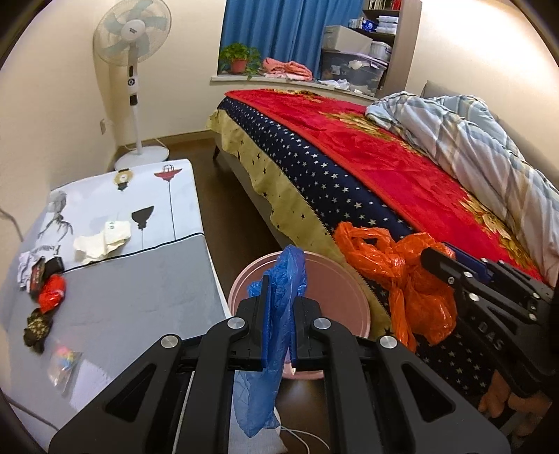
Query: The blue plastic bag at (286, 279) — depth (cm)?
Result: About 10.8 centimetres.
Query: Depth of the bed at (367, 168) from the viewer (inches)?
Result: 15.4 inches, roughly.
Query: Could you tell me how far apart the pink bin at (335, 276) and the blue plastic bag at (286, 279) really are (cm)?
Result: Around 33.5 centimetres.
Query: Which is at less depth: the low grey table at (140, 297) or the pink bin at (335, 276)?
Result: It's the low grey table.
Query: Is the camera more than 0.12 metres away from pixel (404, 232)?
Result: yes
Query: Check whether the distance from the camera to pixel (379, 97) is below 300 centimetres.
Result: yes
